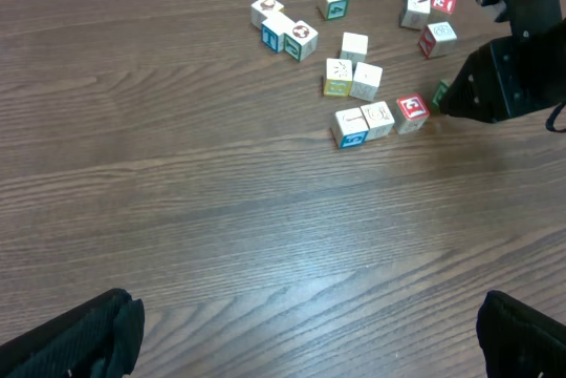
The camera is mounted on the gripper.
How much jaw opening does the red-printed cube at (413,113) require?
Approximately 1.4 inches.

